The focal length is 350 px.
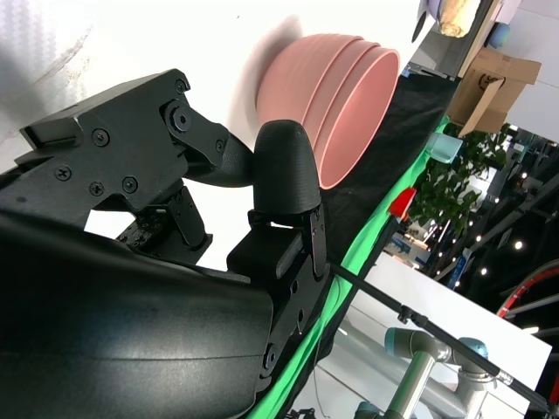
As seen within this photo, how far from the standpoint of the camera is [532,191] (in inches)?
168.50

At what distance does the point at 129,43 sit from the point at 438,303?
70.02 inches

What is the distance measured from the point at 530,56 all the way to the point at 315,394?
1991 mm

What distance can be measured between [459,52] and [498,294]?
133.03 inches

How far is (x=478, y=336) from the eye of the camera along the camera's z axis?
5.139 ft

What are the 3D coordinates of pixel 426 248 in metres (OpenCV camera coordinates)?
(1.944, 0.488, 4.616)

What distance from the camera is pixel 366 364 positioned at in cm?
153.9

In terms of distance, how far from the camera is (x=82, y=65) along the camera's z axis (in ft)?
0.473

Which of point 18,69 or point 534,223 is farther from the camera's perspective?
point 534,223

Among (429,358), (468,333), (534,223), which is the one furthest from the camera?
(534,223)

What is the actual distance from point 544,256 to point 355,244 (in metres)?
4.002

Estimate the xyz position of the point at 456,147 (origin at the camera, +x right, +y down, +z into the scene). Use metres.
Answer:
(0.503, -0.185, 0.988)

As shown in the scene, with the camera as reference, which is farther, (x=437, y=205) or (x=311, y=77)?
(x=437, y=205)

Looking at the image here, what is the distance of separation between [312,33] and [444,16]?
16.34 inches

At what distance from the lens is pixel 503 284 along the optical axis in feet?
13.437

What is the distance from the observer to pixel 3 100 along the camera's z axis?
0.410 feet

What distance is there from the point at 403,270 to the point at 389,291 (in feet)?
0.442

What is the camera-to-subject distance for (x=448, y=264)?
181.18 inches

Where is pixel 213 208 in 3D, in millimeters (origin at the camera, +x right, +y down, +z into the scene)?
(-62, -4, 312)

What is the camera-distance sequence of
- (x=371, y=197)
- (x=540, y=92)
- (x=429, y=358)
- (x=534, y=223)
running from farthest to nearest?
(x=534, y=223), (x=540, y=92), (x=429, y=358), (x=371, y=197)

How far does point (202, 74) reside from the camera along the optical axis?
8.52 inches

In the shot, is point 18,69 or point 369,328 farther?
point 369,328

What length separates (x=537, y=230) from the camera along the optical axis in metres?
4.076
